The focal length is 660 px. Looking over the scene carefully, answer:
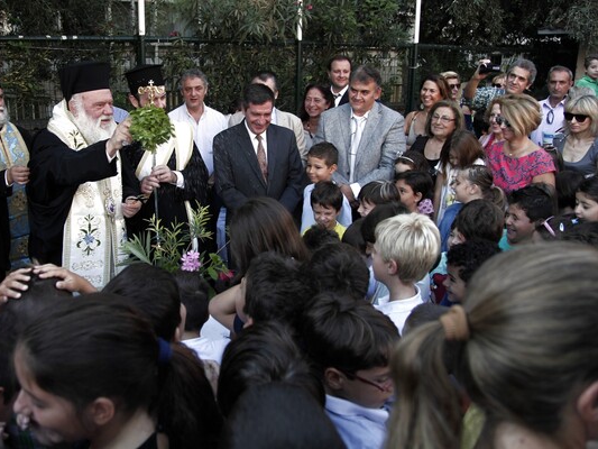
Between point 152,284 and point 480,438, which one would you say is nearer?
point 480,438

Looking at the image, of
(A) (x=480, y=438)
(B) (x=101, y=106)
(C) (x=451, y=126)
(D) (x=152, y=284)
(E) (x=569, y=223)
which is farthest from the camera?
(C) (x=451, y=126)

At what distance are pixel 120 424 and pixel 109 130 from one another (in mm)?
3345

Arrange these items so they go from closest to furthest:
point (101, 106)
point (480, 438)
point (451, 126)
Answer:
point (480, 438), point (101, 106), point (451, 126)

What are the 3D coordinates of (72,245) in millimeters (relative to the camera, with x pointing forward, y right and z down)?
(4642, -1592, 146)

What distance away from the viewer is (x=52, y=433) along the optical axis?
1.68 metres

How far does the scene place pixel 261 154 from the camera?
17.6 ft

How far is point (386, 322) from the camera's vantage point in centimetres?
224

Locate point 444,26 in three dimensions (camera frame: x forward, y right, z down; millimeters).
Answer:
(11177, 2446, -3322)

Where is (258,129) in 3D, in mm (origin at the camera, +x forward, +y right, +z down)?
(5355, -326, -765)

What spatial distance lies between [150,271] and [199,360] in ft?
1.70

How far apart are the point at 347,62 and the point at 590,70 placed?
3300mm

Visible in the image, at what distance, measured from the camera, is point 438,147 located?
19.0 ft

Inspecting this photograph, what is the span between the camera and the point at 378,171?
18.3 ft

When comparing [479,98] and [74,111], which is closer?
[74,111]

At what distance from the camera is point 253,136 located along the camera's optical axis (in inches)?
212

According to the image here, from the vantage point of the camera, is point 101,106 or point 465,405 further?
point 101,106

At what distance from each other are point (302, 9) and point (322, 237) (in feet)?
13.9

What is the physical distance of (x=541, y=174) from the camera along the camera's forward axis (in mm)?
4932

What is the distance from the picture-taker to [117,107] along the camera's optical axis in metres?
6.35

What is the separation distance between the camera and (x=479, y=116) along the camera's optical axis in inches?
303

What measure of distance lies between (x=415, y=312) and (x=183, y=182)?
2982 millimetres

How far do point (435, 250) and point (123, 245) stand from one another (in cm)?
196
